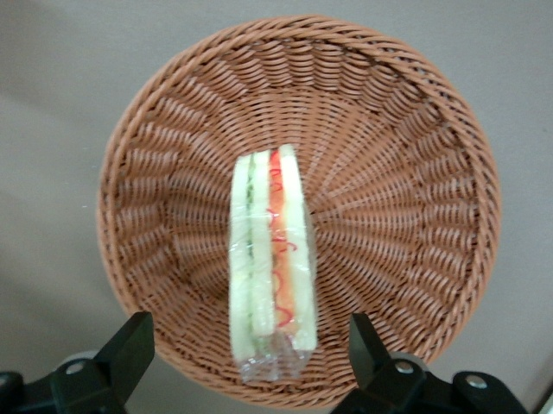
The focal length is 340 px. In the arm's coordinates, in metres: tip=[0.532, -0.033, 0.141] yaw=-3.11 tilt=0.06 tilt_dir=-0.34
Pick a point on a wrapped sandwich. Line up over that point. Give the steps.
Wrapped sandwich: at (270, 260)
Spot straight below the gripper: (259, 296)
Error right in the image: about 0.005 m
Error up in the image: about 0.017 m
Image right, in the arm's axes = (cos(yaw), sin(yaw)) = (cos(-3.11), sin(-3.11)) = (-1.000, -0.032)
Image up, in the arm's axes = (-sin(yaw), cos(yaw)) = (0.032, -1.000)
Move = error right * image right + error up * image up = 0.005 * (-1.000, -0.032) + 0.017 * (0.032, -1.000) = (-0.004, -0.017) m
Goal = tip + move = (0.532, -0.033) + (-0.004, -0.017) = (0.528, -0.050) m
Length of the move = sqrt((-0.004)^2 + (-0.017)^2) = 0.017 m
Lined up before moving (within 0.02 m)? 0.017 < 0.02, so yes
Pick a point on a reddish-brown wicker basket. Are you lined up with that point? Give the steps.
Reddish-brown wicker basket: at (406, 172)
Spot straight below the gripper: (259, 296)
Error right in the image: about 0.110 m
Error up in the image: about 0.067 m
Image right, in the arm's axes = (cos(yaw), sin(yaw)) = (cos(-3.11), sin(-3.11)) = (-1.000, -0.032)
Image up, in the arm's axes = (-sin(yaw), cos(yaw)) = (0.032, -1.000)
Move = error right * image right + error up * image up = 0.110 * (-1.000, -0.032) + 0.067 * (0.032, -1.000) = (-0.108, -0.071) m
Goal = tip + move = (0.532, -0.033) + (-0.108, -0.071) = (0.424, -0.104) m
Length of the move = sqrt((-0.108)^2 + (-0.071)^2) = 0.129 m
Lined up (within 0.02 m)? 0.129 >= 0.02, so no
